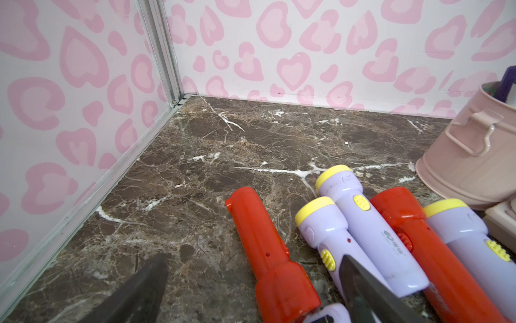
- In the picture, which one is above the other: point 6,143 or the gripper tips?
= point 6,143
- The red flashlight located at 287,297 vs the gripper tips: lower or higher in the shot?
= lower
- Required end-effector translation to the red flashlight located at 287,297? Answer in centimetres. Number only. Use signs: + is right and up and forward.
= [+2.5, -5.2, +1.1]
